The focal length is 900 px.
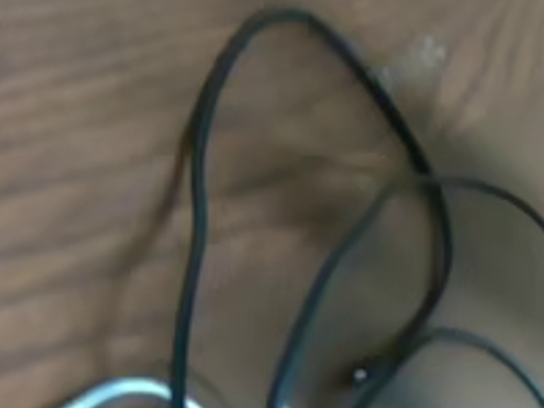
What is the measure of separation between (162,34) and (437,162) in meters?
0.174

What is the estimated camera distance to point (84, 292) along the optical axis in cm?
29.1

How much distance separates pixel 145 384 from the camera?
0.291m

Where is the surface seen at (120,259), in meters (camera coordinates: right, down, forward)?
(-0.046, 0.018, 0.306)

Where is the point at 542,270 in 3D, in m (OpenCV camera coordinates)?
(0.161, 0.039, 0.523)

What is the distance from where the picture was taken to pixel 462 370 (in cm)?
42.1

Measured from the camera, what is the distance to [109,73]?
335 millimetres

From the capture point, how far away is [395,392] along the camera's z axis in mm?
378

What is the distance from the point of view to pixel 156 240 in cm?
32.0

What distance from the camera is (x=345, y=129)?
42.6cm

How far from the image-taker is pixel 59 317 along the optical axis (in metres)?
0.282

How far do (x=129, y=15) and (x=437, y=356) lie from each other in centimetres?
19.3

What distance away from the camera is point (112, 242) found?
0.307 meters

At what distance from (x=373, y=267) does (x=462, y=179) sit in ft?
0.362

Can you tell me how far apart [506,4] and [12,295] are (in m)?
0.456

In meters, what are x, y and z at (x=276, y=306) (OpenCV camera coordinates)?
(0.003, 0.039, 0.348)
